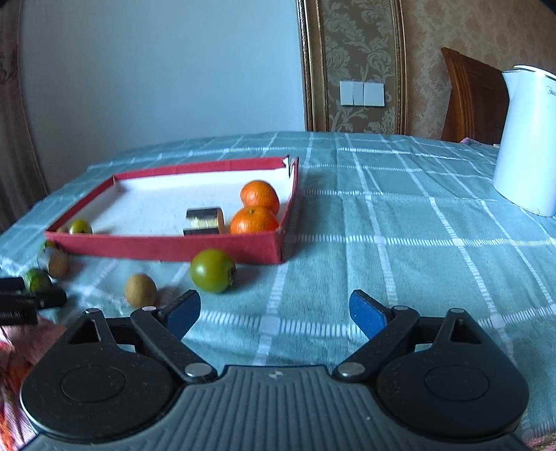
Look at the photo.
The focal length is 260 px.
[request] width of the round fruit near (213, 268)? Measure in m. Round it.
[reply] 0.03
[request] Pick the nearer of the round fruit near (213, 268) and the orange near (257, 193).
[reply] round fruit
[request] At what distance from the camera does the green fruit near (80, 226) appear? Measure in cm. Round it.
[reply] 25
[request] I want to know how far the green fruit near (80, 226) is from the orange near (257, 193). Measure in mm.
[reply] 225
